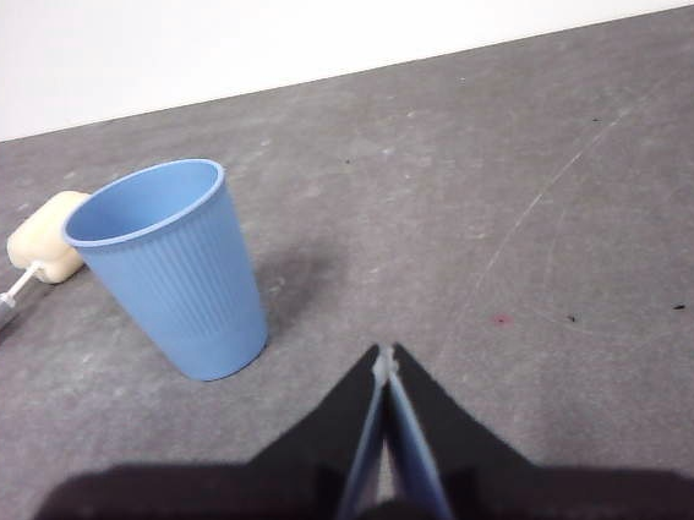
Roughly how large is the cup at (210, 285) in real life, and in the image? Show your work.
Physical size ≈ 12.4 cm
Edge pixels: (123, 177), (262, 348)
Size in pixels = √((262 - 123)² + (348 - 177)²) = 220 px
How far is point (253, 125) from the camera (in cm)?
65.7
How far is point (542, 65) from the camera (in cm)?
59.3
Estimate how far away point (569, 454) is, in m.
0.227
